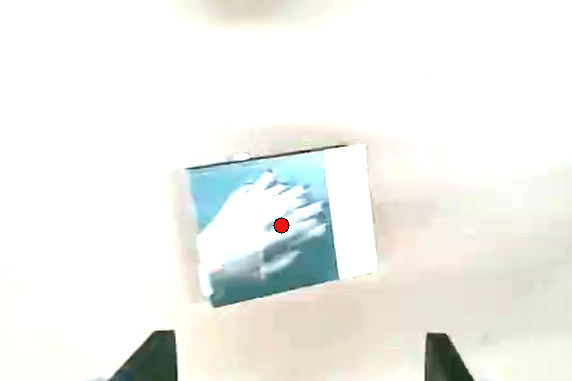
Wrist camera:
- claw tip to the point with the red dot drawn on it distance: 34.7 cm
